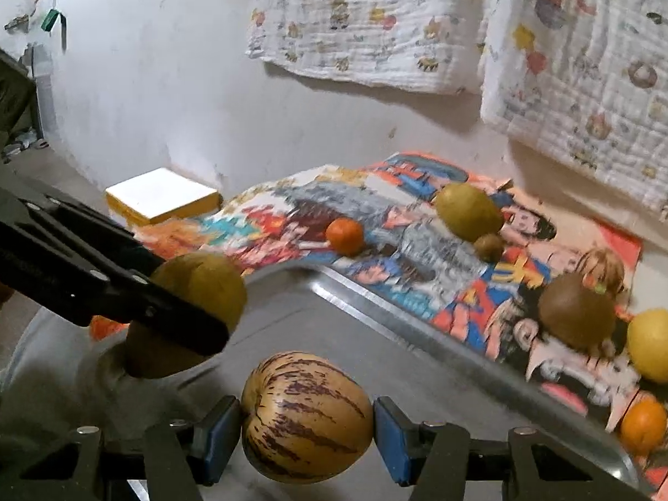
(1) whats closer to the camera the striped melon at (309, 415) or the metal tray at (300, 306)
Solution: the striped melon
